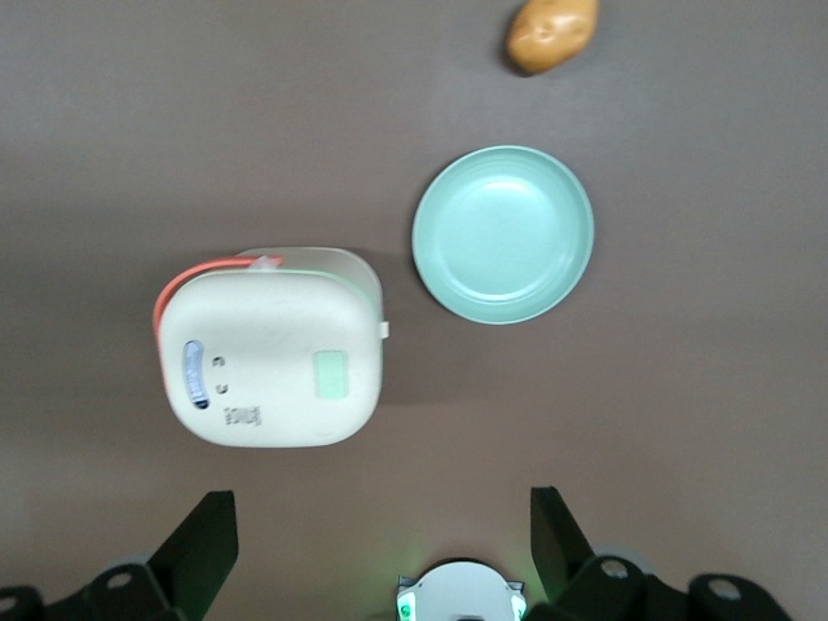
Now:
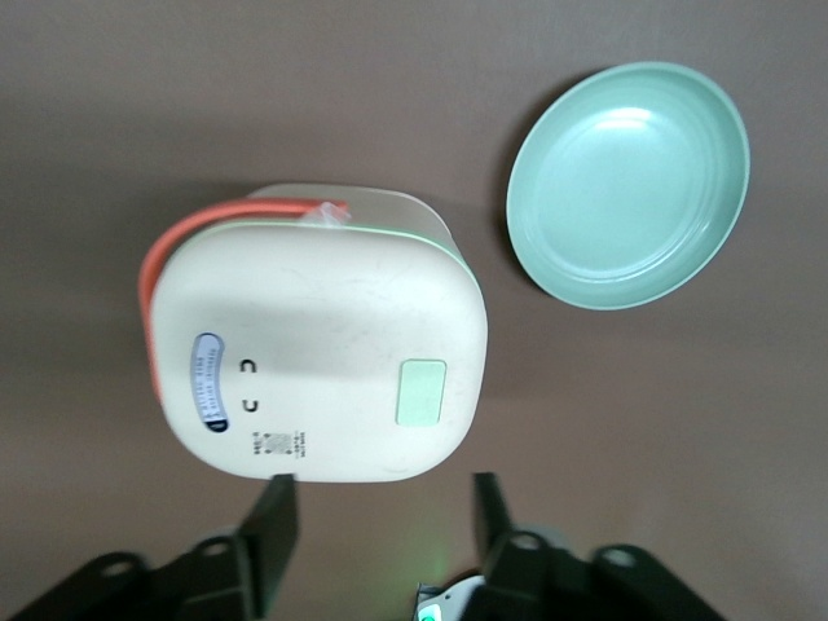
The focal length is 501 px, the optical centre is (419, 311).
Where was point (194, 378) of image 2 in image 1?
[185, 372]
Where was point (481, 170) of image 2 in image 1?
[397, 228]
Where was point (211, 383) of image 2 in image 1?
[196, 374]
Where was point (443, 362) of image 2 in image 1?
[342, 352]
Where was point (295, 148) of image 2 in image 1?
[264, 223]
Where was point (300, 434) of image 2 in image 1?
[255, 407]
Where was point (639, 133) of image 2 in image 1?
[510, 193]
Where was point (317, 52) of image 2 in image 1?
[274, 159]
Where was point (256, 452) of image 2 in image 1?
[228, 422]
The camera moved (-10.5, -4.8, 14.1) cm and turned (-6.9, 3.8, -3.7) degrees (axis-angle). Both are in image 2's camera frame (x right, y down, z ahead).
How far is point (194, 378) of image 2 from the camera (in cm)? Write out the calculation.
In image 1: (185, 372)
Lens distortion: small
With the camera's turn undone = (185, 372) rotated by (6.9, -3.8, 3.7) degrees = (143, 296)
Disparity in y = 296 - 378 = -82 px
Pixels from centre = 296 - 311 = -15 px
Depth = (focal length * move down - pixels from centre * move ahead) / disparity = (501 * (-4.8) - (-15) * 14.1) / (-82) = (-2404.8 - (-211.5)) / (-82) = -2193.3 / (-82) = 26.7 cm
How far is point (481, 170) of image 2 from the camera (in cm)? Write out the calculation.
In image 1: (397, 228)
Lens distortion: small
With the camera's turn undone = (397, 228) rotated by (6.9, -3.8, 3.7) degrees = (370, 161)
Disparity in x = 370 - 481 = -111 px
Pixels from centre = 370 - 419 = -49 px
Depth = (focal length * move right - pixels from centre * move ahead) / disparity = (501 * (-10.5) - (-49) * 14.1) / (-111) = (-5260.5 - (-690.9)) / (-111) = -4569.6 / (-111) = 41.2 cm
